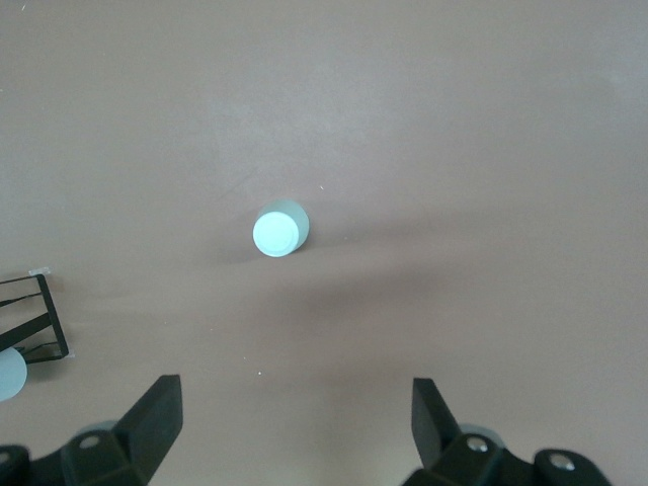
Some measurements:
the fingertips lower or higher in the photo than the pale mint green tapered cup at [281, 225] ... lower
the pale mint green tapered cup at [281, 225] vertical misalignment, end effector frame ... up by 46 mm
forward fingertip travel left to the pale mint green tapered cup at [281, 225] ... 321 mm
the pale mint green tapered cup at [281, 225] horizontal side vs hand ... left
